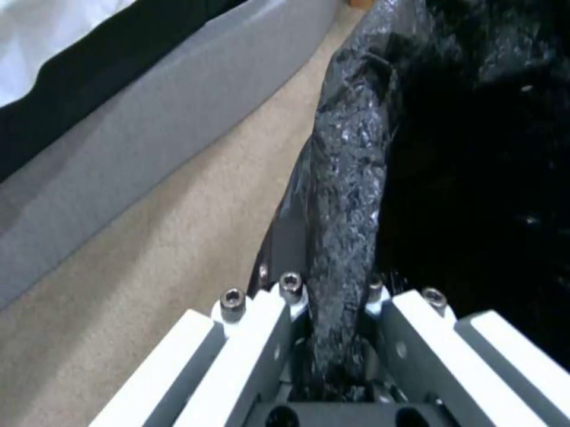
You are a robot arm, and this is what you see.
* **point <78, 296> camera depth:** 0.46 m
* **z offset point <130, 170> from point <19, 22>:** 0.26 m
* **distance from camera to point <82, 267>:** 0.48 m
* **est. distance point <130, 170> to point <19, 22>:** 0.27 m
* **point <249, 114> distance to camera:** 0.71 m
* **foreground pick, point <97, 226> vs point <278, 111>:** point <97, 226>
